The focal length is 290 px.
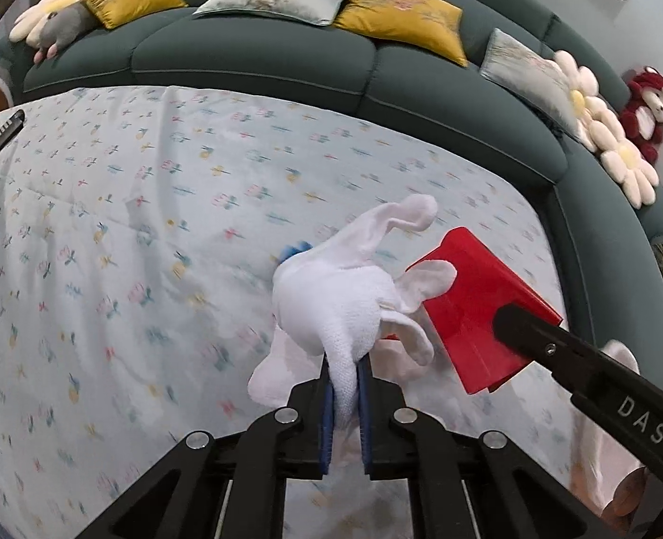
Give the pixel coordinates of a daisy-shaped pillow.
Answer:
[600,132]

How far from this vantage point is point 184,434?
0.150 m

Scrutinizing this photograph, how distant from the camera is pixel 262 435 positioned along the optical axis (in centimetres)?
6.7

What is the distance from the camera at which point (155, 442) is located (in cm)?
14.2

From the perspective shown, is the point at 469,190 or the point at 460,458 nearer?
the point at 460,458

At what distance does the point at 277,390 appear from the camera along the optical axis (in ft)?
0.405

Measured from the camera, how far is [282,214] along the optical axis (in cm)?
24.9

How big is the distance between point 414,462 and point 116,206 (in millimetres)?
290

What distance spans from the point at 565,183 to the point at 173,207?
1.029 meters

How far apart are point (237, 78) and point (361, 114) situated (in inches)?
13.55

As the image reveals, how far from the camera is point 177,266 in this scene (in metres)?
0.203

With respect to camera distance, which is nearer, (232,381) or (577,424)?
(232,381)

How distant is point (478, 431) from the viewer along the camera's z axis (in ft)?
0.631

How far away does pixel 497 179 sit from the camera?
371 mm

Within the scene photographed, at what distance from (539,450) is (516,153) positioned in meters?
0.803

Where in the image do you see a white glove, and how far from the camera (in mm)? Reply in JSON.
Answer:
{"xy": [345, 302], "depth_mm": 111}

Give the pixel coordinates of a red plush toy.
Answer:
(649,105)

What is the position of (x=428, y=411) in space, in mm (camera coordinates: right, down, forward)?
(73, 108, 194)

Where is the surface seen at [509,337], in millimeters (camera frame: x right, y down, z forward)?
(86, 32, 120)

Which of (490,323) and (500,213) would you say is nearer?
(490,323)
